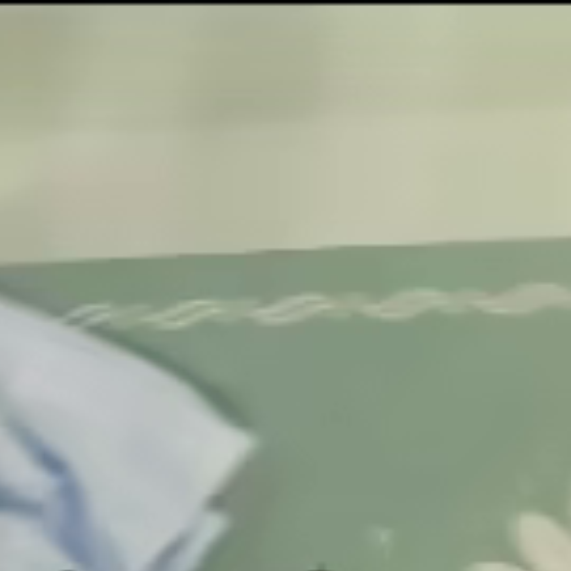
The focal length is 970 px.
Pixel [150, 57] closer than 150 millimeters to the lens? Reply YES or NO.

NO.

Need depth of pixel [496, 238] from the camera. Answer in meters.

~0.328 meters.

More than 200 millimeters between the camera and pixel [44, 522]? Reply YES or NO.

YES.

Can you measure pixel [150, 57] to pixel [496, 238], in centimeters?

~13.0 centimeters.

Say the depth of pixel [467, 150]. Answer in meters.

~0.329 meters.

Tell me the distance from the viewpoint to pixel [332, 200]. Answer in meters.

~0.331 meters.

